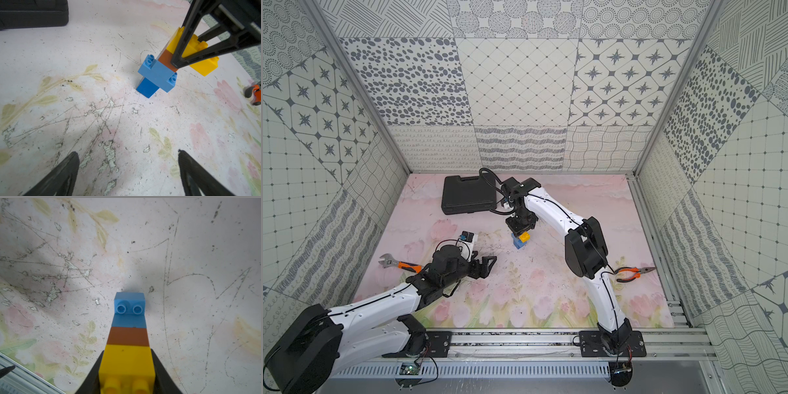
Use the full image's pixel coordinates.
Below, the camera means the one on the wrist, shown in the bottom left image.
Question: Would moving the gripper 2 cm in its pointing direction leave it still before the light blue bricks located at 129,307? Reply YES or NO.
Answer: YES

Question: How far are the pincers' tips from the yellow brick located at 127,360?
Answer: About 27 mm

